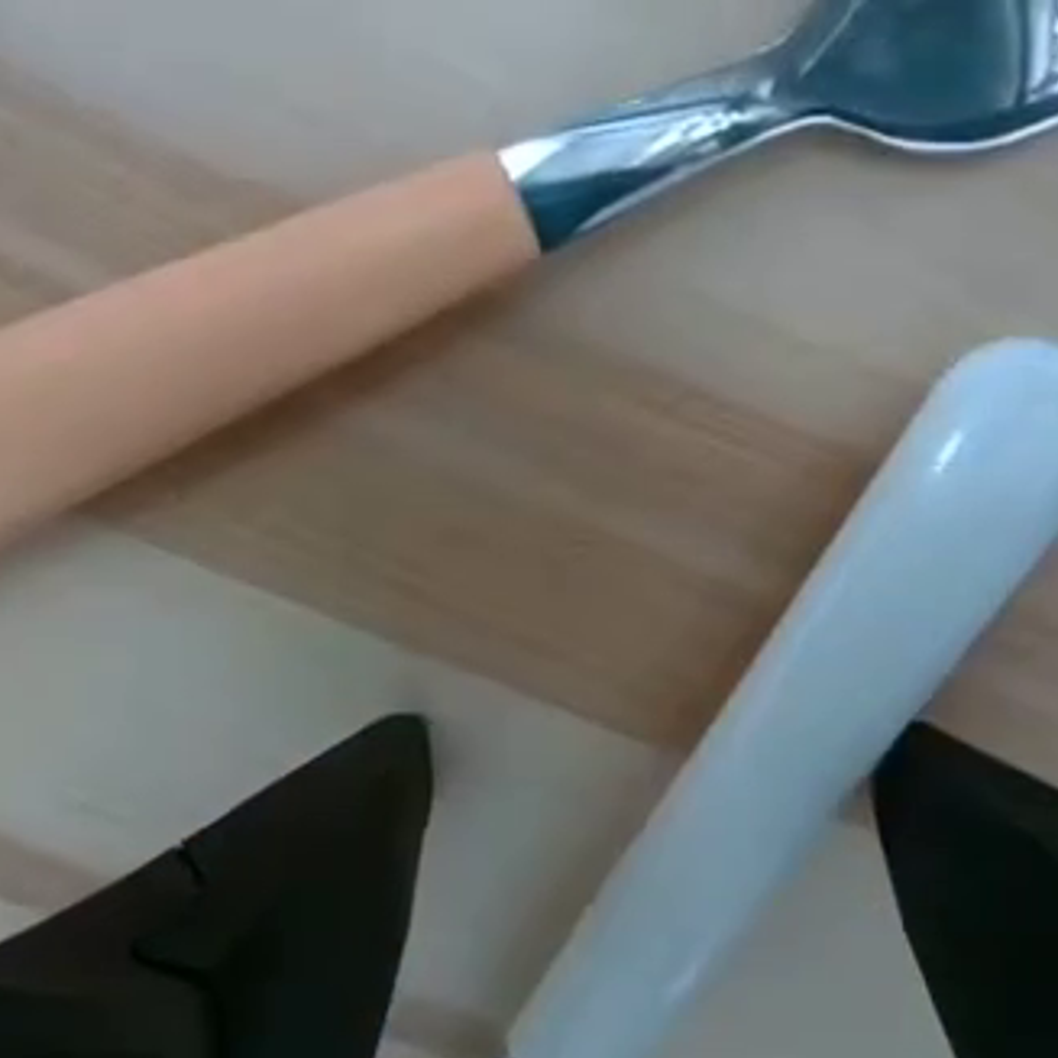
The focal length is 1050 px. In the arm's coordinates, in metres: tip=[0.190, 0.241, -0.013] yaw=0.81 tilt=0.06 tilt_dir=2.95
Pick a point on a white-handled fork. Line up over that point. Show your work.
White-handled fork: pixel (800, 694)
Where the gripper would land: (654, 767)
Gap right in the image ≈ 0.012 m
Gap up in the image ≈ 0.014 m
Image right, in the arm's axes = (cos(yaw), sin(yaw)) = (cos(0.81), sin(0.81)) = (0.689, 0.724)
Image up, in the arm's axes = (-sin(yaw), cos(yaw)) = (-0.724, 0.689)
Move = gap right × image right + gap up × image up = 0.012 × (0.689, 0.724) + 0.014 × (-0.724, 0.689) = (-0.002, 0.018) m
New position = tip + move = (0.190, 0.241) + (-0.002, 0.018) = (0.188, 0.259) m
Distance to move = √((-0.002)² + 0.018²) = 0.018 m
Lined up before moving (within 0.02 m)? 0.018 < 0.02, so yes
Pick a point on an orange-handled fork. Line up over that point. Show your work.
Orange-handled fork: pixel (156, 308)
Where the gripper would land: (654, 767)
Gap right in the image ≈ -0.043 m
Gap up in the image ≈ 0.046 m
Image right, in the arm's axes = (cos(yaw), sin(yaw)) = (cos(0.81), sin(0.81)) = (0.689, 0.724)
Image up, in the arm's axes = (-sin(yaw), cos(yaw)) = (-0.724, 0.689)
Move = gap right × image right + gap up × image up = -0.043 × (0.689, 0.724) + 0.046 × (-0.724, 0.689) = (-0.063, 0.001) m
New position = tip + move = (0.190, 0.241) + (-0.063, 0.001) = (0.127, 0.242) m
Distance to move = √((-0.063)² + 0.001²) = 0.063 m
Lined up before moving (within 0.02 m)? 0.063 ≥ 0.02, so no
